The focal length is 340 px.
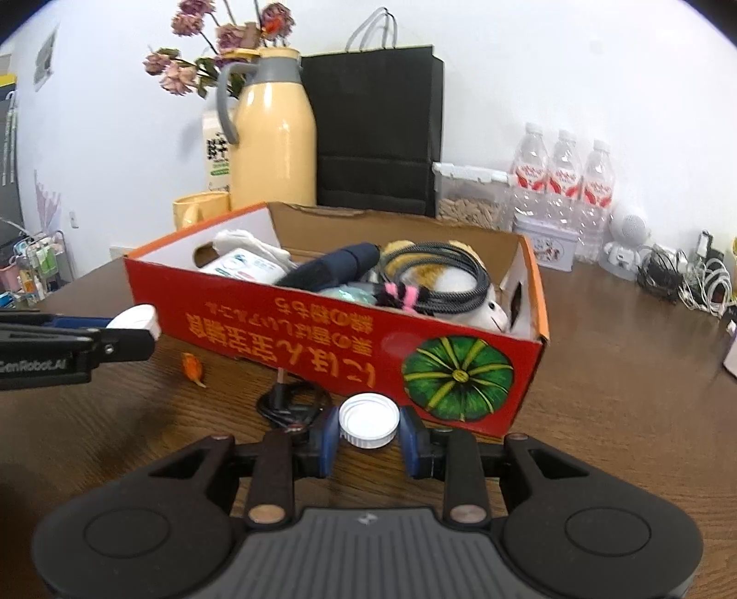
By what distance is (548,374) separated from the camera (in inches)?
9.64

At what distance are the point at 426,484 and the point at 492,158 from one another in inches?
22.87

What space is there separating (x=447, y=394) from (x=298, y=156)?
42.2 centimetres

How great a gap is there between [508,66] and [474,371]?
59.6cm

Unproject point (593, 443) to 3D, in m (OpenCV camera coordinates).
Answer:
(0.147, 0.073, 0.181)

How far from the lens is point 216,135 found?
20.05 inches

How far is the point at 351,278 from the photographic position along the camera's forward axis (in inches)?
9.96

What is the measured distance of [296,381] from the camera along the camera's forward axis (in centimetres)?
20.8

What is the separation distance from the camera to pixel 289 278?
0.215m

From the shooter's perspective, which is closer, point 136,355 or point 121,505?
point 121,505

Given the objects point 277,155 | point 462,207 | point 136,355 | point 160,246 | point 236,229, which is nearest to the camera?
point 136,355

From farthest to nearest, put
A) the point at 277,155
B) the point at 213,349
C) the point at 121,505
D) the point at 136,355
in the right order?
the point at 277,155 > the point at 213,349 > the point at 136,355 > the point at 121,505

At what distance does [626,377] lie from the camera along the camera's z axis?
241mm

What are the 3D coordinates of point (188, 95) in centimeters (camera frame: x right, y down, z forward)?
(-48.4, -63.6, 65.7)

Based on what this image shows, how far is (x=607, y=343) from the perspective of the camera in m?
0.287

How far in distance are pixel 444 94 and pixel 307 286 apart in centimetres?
53.1

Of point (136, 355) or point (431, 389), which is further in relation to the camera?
point (431, 389)

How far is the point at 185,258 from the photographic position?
31.0 cm

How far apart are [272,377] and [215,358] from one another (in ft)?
0.177

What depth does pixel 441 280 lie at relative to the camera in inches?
10.97

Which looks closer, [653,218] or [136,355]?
[136,355]

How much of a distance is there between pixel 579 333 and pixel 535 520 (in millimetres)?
312

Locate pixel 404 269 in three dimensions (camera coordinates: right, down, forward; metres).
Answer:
(0.029, -0.052, 0.277)
